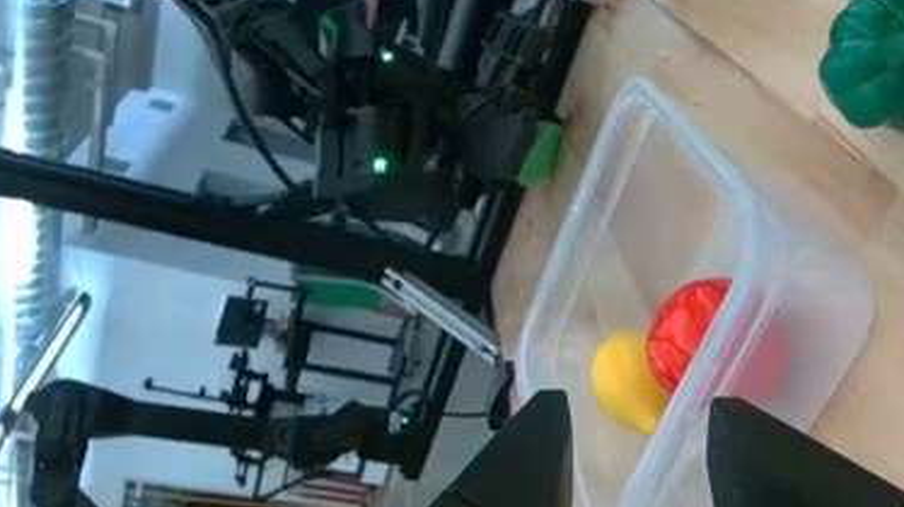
Would turning the camera right reduce the error in centring the yellow toy lemon?
Options: no | yes

yes

The yellow toy lemon would vanish from the frame earliest under a pan in which direction, left or right?
Options: right | left

left

